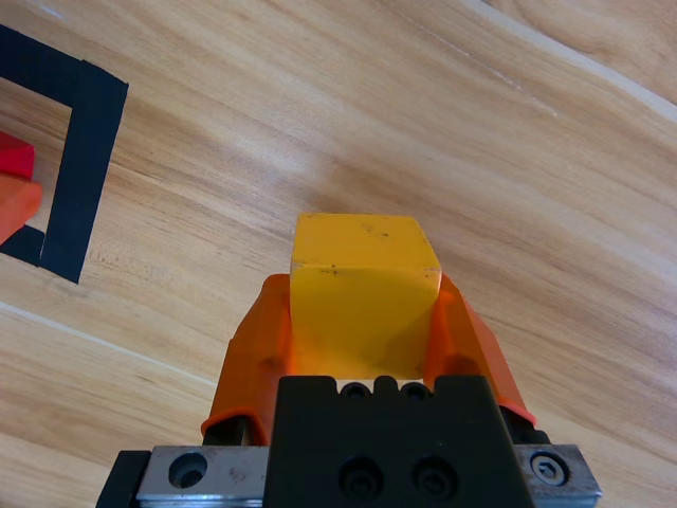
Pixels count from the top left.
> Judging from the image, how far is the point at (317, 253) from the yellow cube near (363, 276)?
Estimated: 1.5 cm.
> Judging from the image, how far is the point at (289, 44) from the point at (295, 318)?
Estimated: 11.2 cm.
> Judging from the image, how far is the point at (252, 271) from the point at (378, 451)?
Estimated: 14.5 cm.
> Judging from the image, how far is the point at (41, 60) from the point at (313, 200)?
Estimated: 12.5 cm.
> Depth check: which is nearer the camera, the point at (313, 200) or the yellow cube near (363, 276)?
The yellow cube near (363, 276) is the nearer one.
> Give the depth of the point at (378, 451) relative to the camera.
It's roughly 6.8 cm from the lens.
